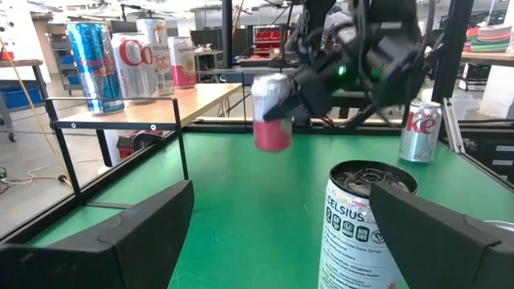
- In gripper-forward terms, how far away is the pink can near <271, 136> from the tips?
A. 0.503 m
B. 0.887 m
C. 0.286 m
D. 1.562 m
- C
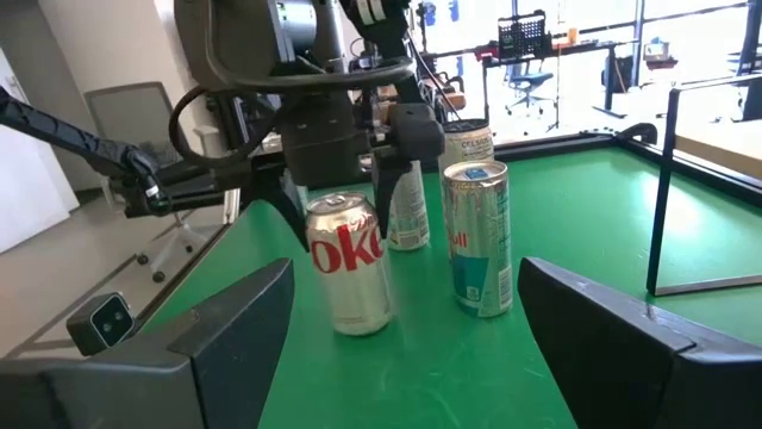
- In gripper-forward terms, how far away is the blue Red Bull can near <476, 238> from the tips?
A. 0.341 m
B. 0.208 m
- B
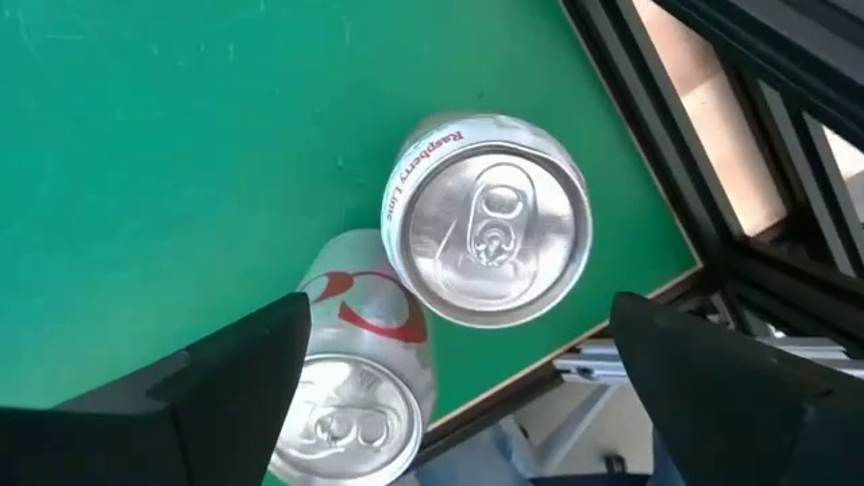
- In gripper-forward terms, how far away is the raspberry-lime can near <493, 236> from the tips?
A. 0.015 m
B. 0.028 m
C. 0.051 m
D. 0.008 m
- B
